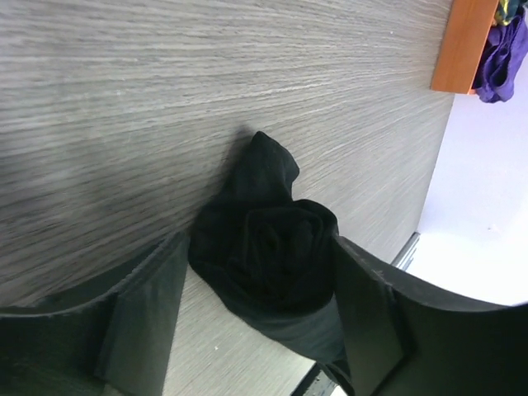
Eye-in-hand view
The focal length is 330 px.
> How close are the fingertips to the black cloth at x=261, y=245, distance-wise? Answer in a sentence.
Measured at the fingertips, my distance to the black cloth at x=261, y=245 is 0.5 cm.
